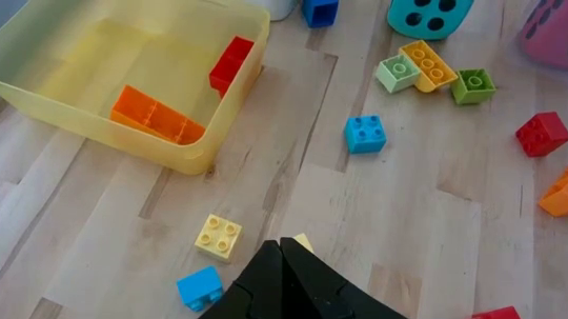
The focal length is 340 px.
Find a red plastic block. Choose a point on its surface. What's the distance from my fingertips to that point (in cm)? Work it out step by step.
Where the fingertips would meet: pixel (279, 252), depth ≈ 11.0 cm
Red plastic block: pixel (543, 135), depth ≈ 32.4 cm
Forward = object depth - fingertip depth = 32.4 - 11.0 = 21.4 cm
Right of the fingertips ≈ 27.3 cm
Down from the fingertips ≈ -7.4 cm
Straight-line distance = sqrt(forward^2 + right^2 + down^2) = sqrt(21.4^2 + 27.3^2 + (-7.4)^2) = 35.5 cm
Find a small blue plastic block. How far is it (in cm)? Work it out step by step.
Pixel: (199, 287)
Opposite edges: (182, 298), (220, 281)
Span in the image = sqrt((220 - 182)^2 + (298 - 281)^2) = 42 px
Physical span ≈ 3.1 cm
Depth = focal length * physical span / span in the image = 340 * 3.1 / 42 = 25.1 cm
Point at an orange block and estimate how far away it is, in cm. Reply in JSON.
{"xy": [562, 200], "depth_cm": 30.3}
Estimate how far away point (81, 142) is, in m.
0.363
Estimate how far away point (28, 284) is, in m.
0.299
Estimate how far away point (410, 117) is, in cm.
36.9
